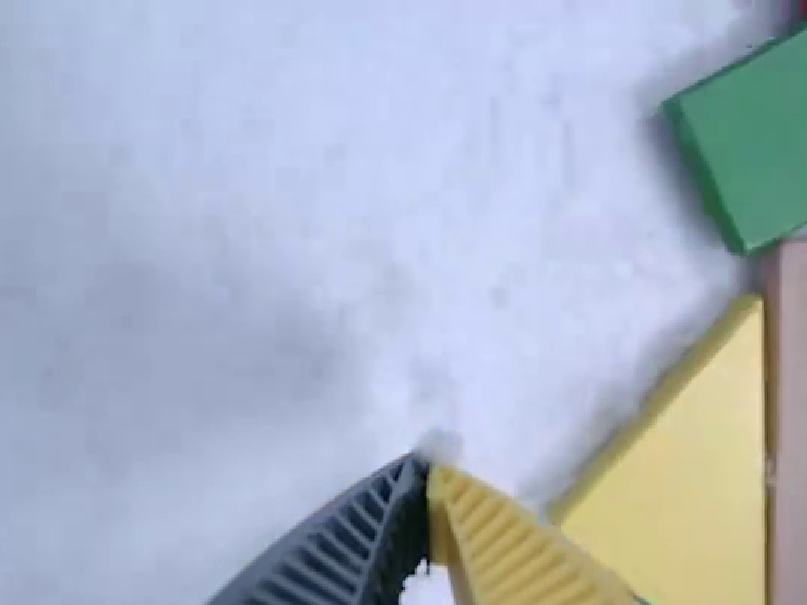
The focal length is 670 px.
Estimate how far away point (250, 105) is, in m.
0.14
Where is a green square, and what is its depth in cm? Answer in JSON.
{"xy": [779, 130], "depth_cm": 13.6}
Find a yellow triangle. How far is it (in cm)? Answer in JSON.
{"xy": [666, 510], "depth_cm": 15.1}
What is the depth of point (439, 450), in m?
0.16
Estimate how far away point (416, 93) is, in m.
0.14
